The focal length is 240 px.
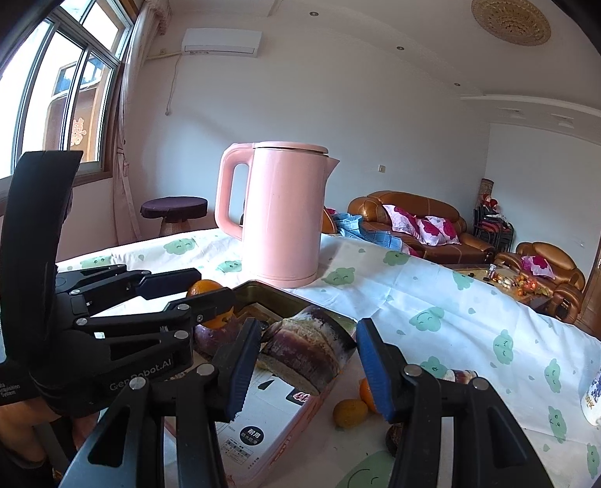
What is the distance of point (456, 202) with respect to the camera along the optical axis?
131.36 inches

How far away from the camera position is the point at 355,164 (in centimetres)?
266.8

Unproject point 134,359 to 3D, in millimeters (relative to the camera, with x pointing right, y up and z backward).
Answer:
(-67, -44, -70)

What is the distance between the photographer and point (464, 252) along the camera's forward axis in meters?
2.370

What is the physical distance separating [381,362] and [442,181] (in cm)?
388.0

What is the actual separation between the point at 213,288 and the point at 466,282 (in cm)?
39.3

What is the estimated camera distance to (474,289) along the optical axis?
32.5 centimetres

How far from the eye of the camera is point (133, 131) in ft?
5.878

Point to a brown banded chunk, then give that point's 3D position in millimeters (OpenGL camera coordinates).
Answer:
(304, 352), at (2, -47, -98)

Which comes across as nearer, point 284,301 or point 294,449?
point 294,449

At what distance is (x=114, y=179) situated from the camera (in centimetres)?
162.6

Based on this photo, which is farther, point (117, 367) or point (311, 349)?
point (311, 349)

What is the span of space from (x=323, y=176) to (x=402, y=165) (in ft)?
9.766

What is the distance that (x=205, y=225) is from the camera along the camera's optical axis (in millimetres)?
2186

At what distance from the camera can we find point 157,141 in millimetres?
1929

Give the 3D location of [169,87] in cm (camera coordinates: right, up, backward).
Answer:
(-132.9, 161.9, -176.8)

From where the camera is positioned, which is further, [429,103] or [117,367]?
[429,103]

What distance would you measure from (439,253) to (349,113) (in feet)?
6.068

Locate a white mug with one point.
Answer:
(599, 387)
